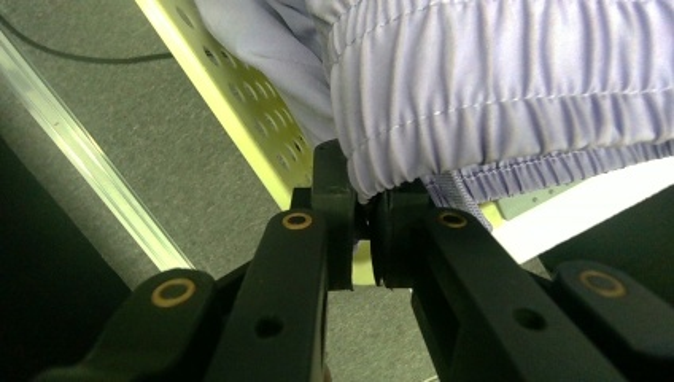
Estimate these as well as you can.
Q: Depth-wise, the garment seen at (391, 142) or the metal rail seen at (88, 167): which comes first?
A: the garment
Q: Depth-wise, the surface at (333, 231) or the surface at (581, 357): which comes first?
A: the surface at (581, 357)
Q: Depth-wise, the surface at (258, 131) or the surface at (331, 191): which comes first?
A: the surface at (331, 191)
